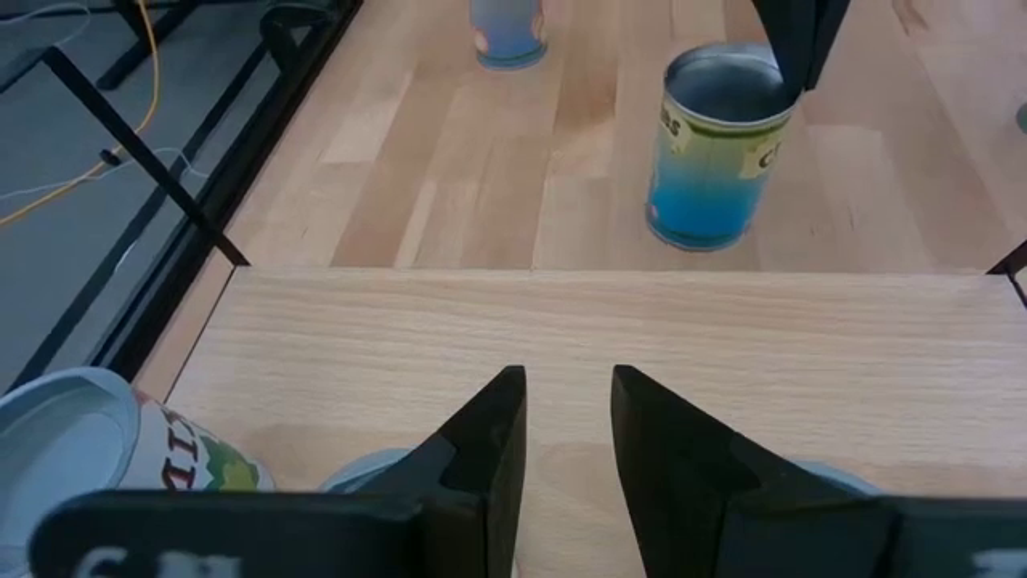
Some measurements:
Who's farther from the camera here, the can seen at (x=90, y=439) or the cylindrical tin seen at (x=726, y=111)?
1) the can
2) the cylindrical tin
2)
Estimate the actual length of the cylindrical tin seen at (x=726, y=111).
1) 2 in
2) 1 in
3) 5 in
3)
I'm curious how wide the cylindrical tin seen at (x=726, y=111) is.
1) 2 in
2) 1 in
1)
